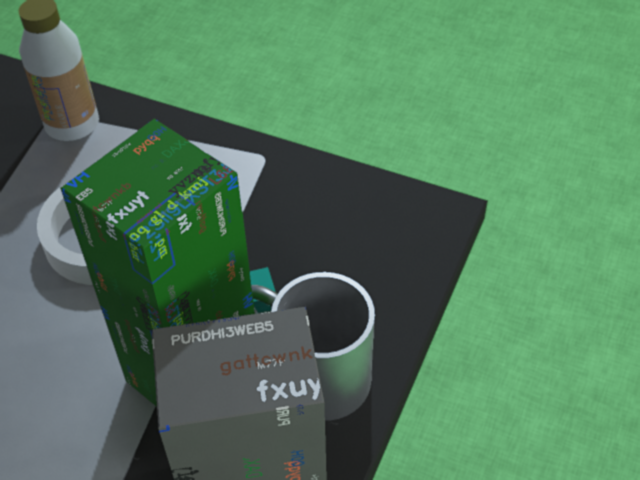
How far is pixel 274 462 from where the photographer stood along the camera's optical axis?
1.748 ft

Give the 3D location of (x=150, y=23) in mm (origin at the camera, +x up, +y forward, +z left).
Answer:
(448, 1983, 351)

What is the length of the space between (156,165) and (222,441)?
15.5 cm

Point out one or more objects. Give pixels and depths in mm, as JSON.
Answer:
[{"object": "box", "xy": [241, 398], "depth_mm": 492}]

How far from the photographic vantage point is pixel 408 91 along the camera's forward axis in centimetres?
184.0

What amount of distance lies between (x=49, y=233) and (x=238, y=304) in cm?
21.0

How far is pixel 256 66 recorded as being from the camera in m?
1.893

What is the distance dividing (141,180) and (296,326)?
117 millimetres

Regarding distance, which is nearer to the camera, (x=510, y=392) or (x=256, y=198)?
(x=256, y=198)

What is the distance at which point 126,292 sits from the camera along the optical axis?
559 mm

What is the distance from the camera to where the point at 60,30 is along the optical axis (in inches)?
30.31

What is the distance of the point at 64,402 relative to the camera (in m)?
0.675

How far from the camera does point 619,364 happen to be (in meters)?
1.450

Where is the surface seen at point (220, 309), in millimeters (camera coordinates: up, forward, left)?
(-43, 596, 62)

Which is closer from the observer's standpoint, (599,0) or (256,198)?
(256,198)

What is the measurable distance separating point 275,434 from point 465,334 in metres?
1.013

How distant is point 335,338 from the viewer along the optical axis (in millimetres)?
698

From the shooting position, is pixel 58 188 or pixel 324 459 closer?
pixel 324 459
